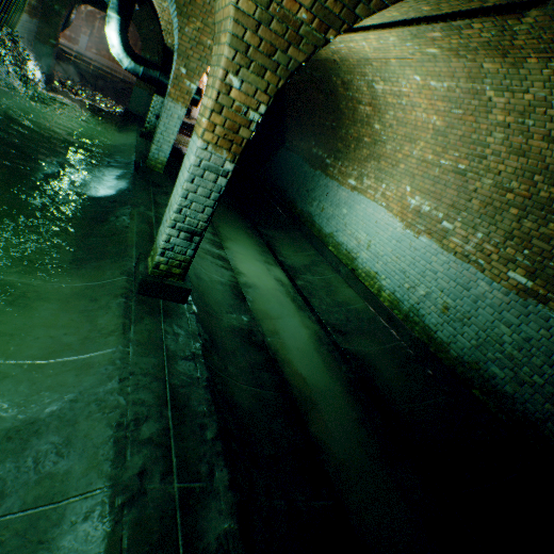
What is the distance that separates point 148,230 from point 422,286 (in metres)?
5.14

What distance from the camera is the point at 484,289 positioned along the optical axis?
18.7ft

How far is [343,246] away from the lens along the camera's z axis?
895 cm

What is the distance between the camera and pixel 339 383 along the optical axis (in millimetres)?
5272

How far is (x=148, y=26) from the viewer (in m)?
13.9

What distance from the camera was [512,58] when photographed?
13.7ft

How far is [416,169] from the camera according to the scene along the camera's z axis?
7.31m

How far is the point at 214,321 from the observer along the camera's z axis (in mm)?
4598

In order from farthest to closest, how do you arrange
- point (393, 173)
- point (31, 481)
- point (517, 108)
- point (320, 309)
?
1. point (393, 173)
2. point (320, 309)
3. point (517, 108)
4. point (31, 481)

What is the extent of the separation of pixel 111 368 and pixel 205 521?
142cm

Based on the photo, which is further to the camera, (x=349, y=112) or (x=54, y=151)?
(x=349, y=112)

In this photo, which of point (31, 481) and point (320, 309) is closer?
point (31, 481)

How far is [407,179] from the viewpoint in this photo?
7527 millimetres

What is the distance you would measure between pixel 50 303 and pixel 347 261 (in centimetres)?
666

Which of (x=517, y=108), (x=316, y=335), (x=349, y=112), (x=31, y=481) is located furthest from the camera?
(x=349, y=112)

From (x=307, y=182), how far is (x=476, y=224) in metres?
6.22

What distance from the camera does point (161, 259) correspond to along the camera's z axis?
389cm

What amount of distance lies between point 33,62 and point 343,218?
47.2 ft

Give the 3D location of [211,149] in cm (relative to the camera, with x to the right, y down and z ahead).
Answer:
(-67, -130, 342)

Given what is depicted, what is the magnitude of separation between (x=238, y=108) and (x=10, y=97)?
10.4m

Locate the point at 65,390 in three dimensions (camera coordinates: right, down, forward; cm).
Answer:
(-171, 91, 270)

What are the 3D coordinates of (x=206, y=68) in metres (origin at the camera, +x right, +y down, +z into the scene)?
(-1.53, -4.49, 7.16)

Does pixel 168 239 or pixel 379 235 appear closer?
pixel 168 239
